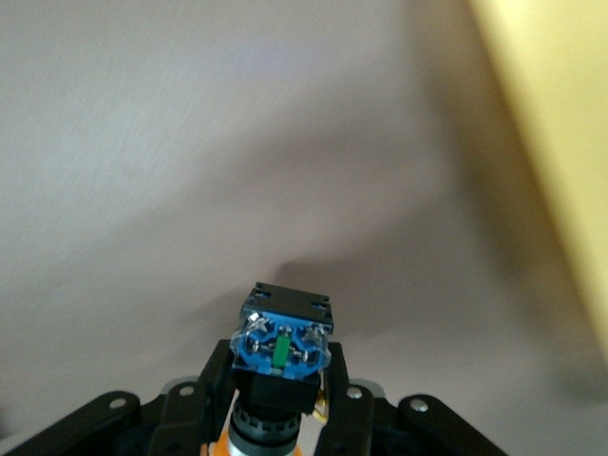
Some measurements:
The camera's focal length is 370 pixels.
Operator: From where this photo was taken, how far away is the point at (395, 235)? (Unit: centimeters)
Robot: The depth is 17.6 centimeters.
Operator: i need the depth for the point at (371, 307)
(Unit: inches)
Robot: The camera is 7.3 inches from the point at (371, 307).
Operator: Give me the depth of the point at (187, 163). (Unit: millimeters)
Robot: It's about 164 millimeters away.
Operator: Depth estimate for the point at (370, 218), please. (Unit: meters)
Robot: 0.174 meters, roughly.
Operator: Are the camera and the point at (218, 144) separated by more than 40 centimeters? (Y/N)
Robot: N.
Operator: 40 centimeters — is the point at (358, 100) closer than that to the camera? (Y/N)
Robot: Y.
